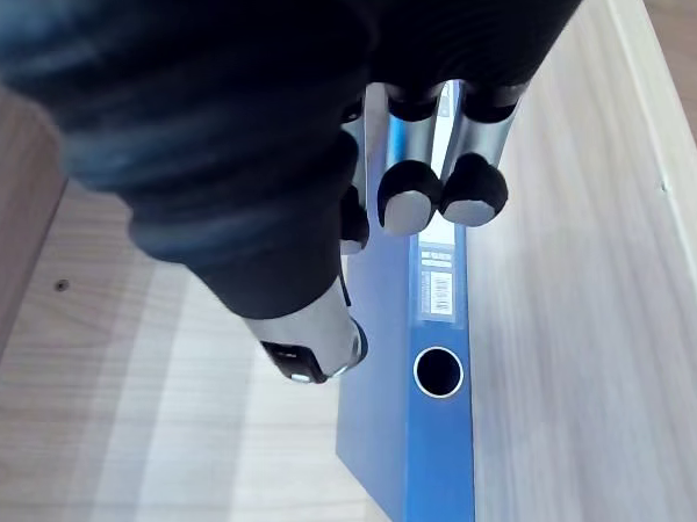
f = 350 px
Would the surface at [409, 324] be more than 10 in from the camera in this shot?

Nope

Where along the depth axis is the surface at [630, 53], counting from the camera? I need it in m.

Roughly 0.132 m.

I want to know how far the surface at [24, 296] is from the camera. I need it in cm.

Roughly 35.6 cm.

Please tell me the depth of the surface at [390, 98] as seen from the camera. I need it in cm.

10.5 cm or so.

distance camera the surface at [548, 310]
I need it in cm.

It's about 15.6 cm away.

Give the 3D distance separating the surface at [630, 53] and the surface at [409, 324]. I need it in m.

roughly 0.151 m

